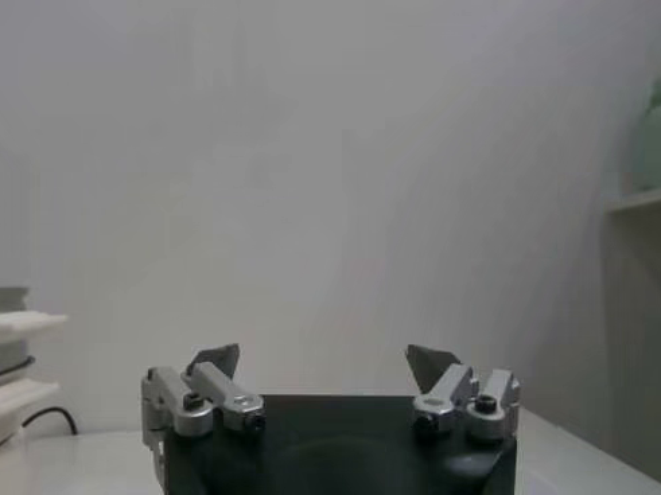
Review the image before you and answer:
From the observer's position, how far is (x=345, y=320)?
69.2 centimetres

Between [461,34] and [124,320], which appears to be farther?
[461,34]

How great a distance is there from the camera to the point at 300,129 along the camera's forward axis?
703 mm

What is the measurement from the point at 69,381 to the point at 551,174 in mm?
830

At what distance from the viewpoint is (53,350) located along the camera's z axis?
0.65 m

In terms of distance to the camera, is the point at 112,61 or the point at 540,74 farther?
the point at 540,74

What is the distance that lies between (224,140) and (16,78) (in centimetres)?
34.3

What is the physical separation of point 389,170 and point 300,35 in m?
0.26

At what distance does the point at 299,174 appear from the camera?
69.9cm

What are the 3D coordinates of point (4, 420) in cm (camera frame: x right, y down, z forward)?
(-27.8, 14.8, 35.5)

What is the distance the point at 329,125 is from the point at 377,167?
0.336 feet

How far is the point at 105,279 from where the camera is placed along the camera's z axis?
662mm

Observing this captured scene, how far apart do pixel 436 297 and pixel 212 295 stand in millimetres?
353

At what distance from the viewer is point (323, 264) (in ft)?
2.28

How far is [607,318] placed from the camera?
733 millimetres

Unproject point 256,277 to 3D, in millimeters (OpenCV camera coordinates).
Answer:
(-116, 47, 682)

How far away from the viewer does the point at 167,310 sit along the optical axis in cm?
66.6

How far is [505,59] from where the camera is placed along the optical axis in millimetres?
742

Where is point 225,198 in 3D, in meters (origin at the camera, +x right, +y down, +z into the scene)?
(-0.166, -0.077, 0.685)

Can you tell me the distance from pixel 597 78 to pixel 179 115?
2.259 feet

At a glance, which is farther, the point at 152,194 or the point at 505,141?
the point at 505,141
